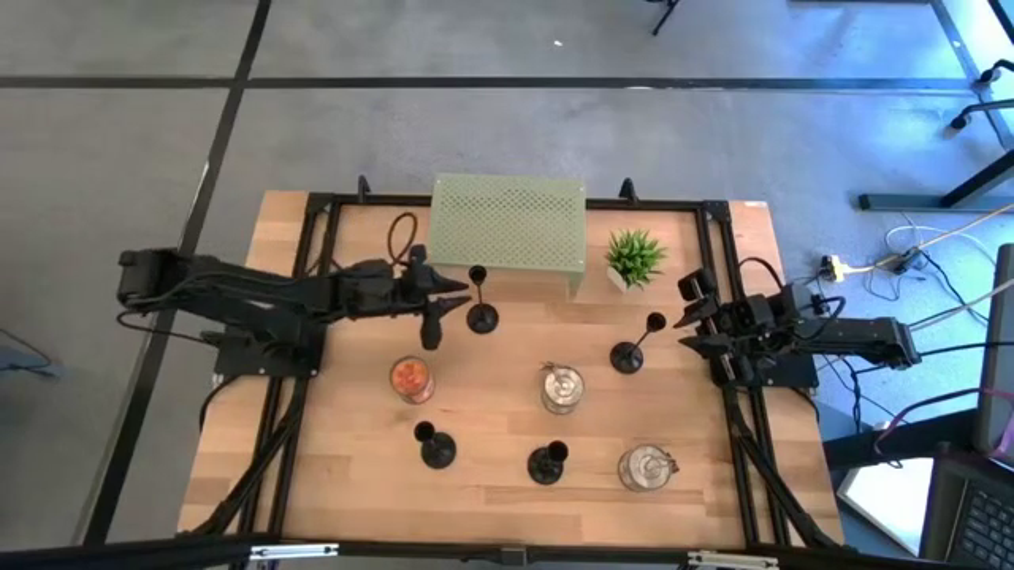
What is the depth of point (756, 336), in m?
0.765
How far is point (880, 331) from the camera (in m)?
0.866
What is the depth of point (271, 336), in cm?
89.5
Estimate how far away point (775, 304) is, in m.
0.795
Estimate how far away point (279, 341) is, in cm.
90.4
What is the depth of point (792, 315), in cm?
77.5
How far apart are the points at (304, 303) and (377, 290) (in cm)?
12.5
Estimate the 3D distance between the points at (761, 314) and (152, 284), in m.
0.872
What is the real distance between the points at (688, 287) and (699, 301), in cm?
5.4
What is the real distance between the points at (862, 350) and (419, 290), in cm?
80.6
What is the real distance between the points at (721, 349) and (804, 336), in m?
0.190
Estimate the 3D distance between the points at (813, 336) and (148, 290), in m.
1.033
